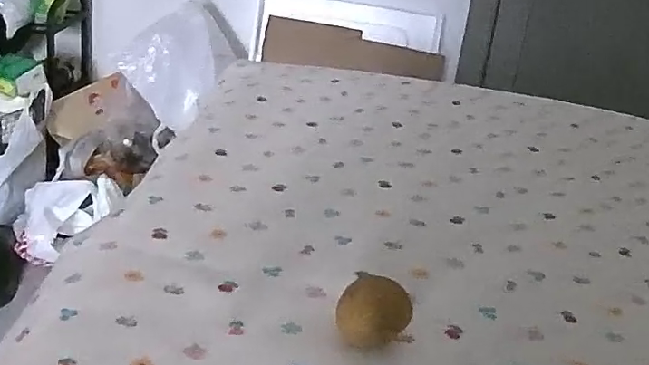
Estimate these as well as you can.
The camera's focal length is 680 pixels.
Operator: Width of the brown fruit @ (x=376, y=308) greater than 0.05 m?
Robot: No.
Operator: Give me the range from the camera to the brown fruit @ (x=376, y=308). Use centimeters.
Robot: 23.3 cm.
